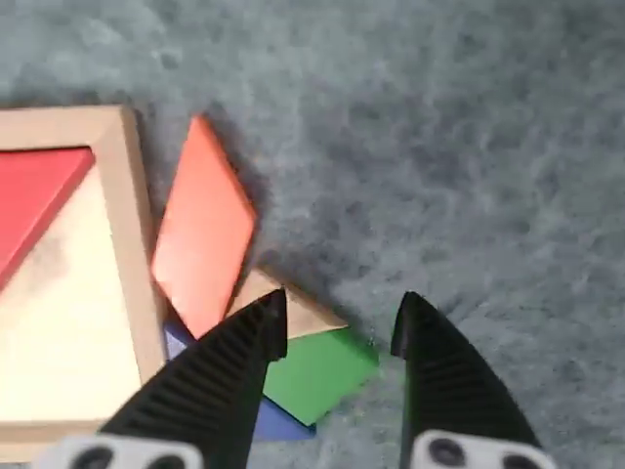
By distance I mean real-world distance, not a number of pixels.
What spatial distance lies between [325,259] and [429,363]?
5.3 centimetres

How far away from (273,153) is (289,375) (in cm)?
7.3

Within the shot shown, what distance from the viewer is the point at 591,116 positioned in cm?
12.1

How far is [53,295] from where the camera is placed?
142mm

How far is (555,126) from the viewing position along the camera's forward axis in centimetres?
12.3

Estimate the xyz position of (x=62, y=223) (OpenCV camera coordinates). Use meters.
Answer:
(-0.073, -0.002, 0.133)

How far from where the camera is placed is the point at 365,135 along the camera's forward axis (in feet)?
0.41

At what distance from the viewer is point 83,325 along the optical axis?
0.480 feet

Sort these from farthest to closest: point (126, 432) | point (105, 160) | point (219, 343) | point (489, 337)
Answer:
point (489, 337) → point (105, 160) → point (219, 343) → point (126, 432)

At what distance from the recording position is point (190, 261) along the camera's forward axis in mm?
132

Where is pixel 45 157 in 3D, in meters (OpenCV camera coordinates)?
(-0.071, -0.019, 0.121)

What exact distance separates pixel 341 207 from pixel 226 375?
0.06 meters

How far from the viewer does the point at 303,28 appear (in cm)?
11.7

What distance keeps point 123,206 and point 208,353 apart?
0.06 m

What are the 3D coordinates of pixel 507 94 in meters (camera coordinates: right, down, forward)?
(0.054, -0.036, 0.120)

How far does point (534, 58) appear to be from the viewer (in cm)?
11.7

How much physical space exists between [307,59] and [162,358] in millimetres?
102

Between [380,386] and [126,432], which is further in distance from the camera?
[380,386]

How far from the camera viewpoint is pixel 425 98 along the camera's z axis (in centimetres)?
12.2

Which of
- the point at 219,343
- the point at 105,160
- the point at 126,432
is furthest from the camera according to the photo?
the point at 105,160

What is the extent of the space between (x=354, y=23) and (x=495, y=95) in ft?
0.14

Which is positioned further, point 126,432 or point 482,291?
point 482,291

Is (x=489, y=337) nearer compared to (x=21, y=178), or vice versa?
(x=21, y=178)
